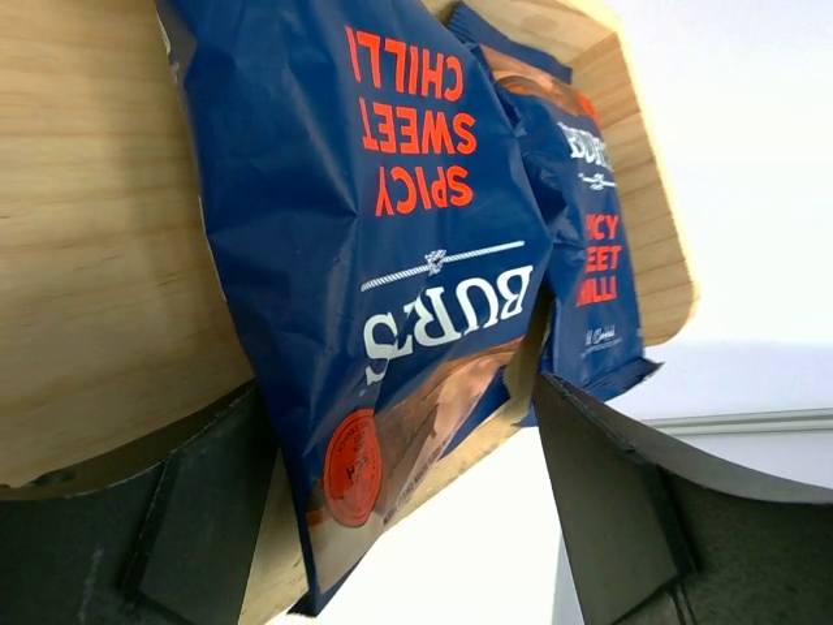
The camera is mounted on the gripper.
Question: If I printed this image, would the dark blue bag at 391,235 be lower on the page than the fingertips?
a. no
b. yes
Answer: a

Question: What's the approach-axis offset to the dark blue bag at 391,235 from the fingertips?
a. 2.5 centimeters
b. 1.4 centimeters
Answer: a

